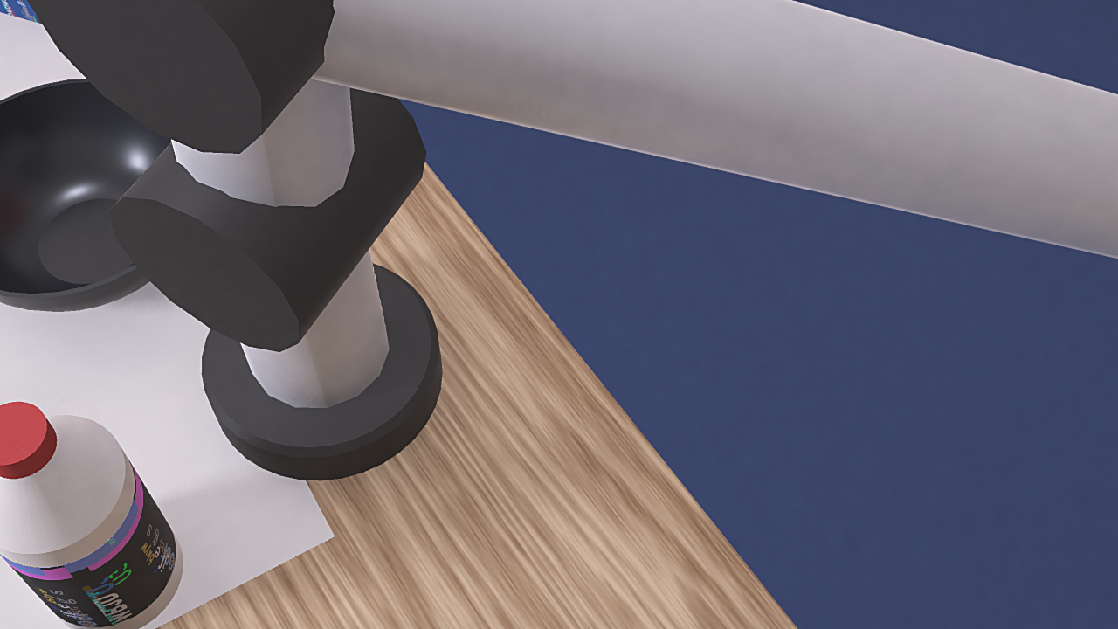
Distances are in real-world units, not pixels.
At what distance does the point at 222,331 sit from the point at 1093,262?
5.237 ft

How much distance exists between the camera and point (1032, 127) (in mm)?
558

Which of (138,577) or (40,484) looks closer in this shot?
(40,484)

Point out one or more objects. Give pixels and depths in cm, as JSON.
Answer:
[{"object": "bottle", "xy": [82, 522], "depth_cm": 55.8}]

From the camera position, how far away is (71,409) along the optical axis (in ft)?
2.352

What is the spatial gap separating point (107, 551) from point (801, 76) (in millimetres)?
369

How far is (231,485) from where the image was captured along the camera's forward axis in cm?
69.1

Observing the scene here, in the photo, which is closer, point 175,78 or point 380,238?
point 175,78

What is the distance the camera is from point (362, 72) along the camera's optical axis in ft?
1.531

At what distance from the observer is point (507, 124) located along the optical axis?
2.030 meters

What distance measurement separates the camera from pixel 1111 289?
6.092ft

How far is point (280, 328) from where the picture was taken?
1.845 ft

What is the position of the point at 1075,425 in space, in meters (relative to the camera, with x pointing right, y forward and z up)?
(0.699, 1.734, -0.151)

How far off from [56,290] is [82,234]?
0.141 feet

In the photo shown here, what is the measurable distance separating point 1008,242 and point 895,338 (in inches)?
10.06

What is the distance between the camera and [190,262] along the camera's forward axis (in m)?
0.554

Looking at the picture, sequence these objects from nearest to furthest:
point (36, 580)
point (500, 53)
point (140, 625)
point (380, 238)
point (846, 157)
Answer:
point (500, 53) → point (846, 157) → point (36, 580) → point (140, 625) → point (380, 238)

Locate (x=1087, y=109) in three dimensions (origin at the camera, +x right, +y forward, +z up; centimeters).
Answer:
(23.8, 57.6, 9.2)
